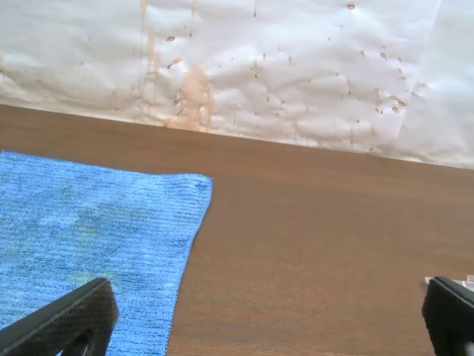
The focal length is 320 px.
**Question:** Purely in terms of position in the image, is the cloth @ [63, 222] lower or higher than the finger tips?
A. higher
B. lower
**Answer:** A

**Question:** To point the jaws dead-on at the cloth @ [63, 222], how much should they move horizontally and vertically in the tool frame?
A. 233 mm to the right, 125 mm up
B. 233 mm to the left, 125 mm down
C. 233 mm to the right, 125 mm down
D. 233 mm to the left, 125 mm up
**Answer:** B

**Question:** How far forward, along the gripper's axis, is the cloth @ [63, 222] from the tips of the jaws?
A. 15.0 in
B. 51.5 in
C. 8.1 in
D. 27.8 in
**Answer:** C

